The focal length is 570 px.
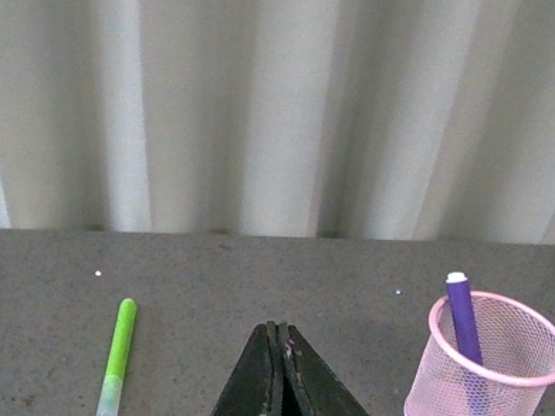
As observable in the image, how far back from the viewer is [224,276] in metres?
0.584

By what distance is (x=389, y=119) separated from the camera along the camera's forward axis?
2.037ft

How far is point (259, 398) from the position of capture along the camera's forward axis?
76mm

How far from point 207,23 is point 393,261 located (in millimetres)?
323

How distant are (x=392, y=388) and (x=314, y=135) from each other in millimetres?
264

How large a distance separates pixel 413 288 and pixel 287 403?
543mm

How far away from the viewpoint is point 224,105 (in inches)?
23.71

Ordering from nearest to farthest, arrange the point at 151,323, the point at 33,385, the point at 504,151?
the point at 33,385 → the point at 151,323 → the point at 504,151

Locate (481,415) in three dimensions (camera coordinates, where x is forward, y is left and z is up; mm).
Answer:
(380, -133, -135)

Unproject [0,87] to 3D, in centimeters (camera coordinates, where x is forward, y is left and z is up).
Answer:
(53.1, 27.0, 11.9)

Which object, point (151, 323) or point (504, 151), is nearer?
point (151, 323)

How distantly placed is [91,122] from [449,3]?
1.220 ft

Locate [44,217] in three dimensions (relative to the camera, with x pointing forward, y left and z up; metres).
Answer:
(0.629, 0.269, -0.011)

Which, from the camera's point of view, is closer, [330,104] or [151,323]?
[151,323]

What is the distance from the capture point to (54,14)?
20.83 inches

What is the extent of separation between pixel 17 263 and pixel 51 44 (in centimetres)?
22.5

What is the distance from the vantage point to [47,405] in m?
0.409

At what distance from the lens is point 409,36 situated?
57.2 centimetres

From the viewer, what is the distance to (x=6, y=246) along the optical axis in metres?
0.586

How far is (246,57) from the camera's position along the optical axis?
575mm

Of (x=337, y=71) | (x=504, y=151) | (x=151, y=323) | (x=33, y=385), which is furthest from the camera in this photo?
(x=504, y=151)

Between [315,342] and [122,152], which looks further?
[122,152]

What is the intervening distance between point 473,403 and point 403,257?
288mm
